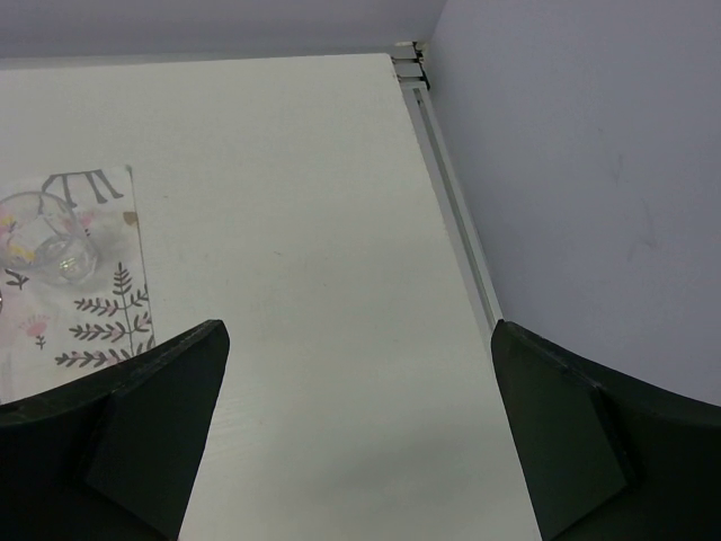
<question>Which is closer: the spot at (696, 304), the metal rail at pixel (456, 227)?</question>
<answer>It's the spot at (696, 304).</answer>
<question>Please estimate how far the spot at (692, 302) lies from the metal rail at pixel (456, 227). Give it in cm.</question>
<answer>The distance is about 23.1 cm.</answer>
<question>Nearer to camera: the spot at (692, 302), or the spot at (297, 210)?</question>
<answer>The nearer one is the spot at (692, 302).</answer>
<question>Verify: the spot at (232, 336) has smaller depth from the camera than the spot at (215, 345). Return a boolean.</question>
<answer>false</answer>
<question>In this image, is the spot at (595, 179) over 20 cm away from the camera? Return a boolean.</question>
<answer>true</answer>
<question>How far off is the spot at (275, 292) from whoever took this picture in cm?</question>
<answer>Close to 41.1 cm.</answer>
<question>How far would I have to move to get from the spot at (232, 336) to the spot at (297, 210) in a straight line in cm?</question>
<answer>That's roughly 14.0 cm.</answer>
